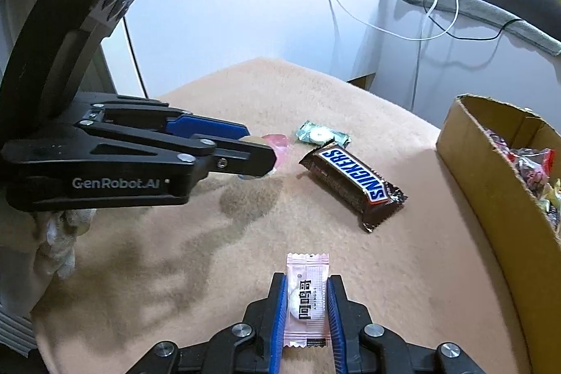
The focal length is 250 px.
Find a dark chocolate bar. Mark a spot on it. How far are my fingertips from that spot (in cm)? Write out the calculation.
Where the fingertips would meet: at (306, 286), depth ~ 12.9 cm
Dark chocolate bar: at (353, 181), depth ~ 16.7 cm
Forward = object depth - fingertip depth = 16.7 - 12.9 = 3.8 cm
Right of the fingertips ~ 3.2 cm
Down from the fingertips ~ -6.0 cm
Distance = sqrt(forward**2 + right**2 + down**2) = sqrt(3.8**2 + 3.2**2 + (-6.0)**2) = 7.8 cm
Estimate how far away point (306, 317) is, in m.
0.114
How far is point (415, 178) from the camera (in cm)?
19.7
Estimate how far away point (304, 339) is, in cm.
10.8
